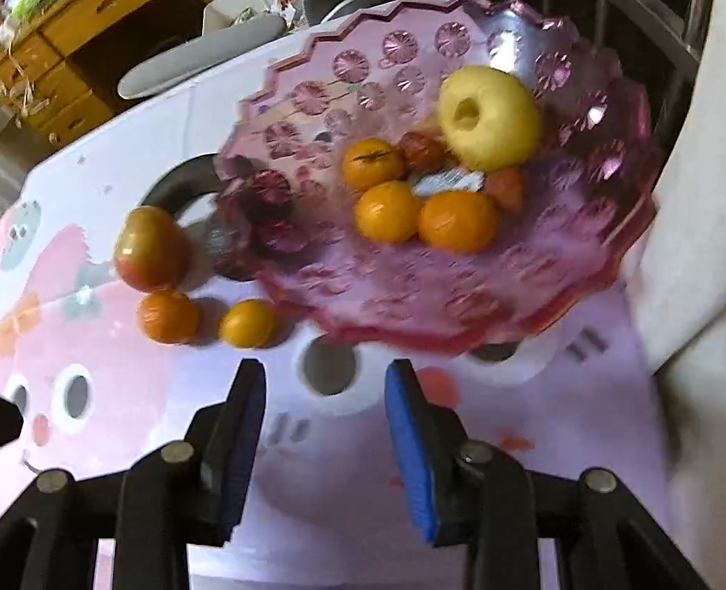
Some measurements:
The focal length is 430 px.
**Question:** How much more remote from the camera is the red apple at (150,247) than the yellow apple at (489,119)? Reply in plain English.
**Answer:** Something like 54mm.

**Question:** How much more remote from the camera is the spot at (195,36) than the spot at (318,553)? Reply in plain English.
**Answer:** Something like 1073mm.

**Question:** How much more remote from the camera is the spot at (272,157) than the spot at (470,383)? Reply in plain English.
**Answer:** Something like 41mm.

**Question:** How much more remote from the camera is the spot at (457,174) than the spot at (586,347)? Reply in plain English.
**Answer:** Something like 57mm.

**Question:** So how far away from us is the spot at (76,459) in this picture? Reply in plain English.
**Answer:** Close to 290mm.

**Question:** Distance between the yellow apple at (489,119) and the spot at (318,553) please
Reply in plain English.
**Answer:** roughly 275mm

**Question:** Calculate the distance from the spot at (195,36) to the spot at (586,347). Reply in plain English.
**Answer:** Looks like 1644mm.

